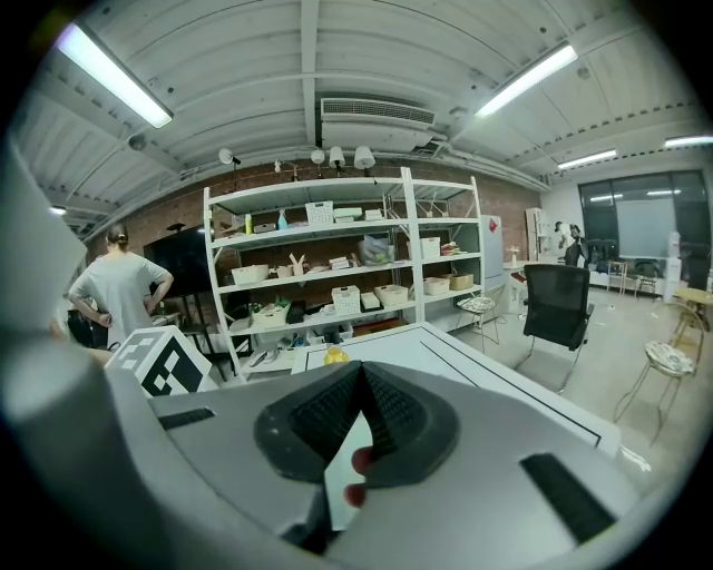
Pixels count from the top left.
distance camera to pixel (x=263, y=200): 1.570 metres.
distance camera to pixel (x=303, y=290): 2.128 metres.
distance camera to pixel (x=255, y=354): 1.767 metres.
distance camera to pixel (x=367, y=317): 2.324 metres.
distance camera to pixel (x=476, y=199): 1.763 metres.
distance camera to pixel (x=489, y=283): 2.048 metres.
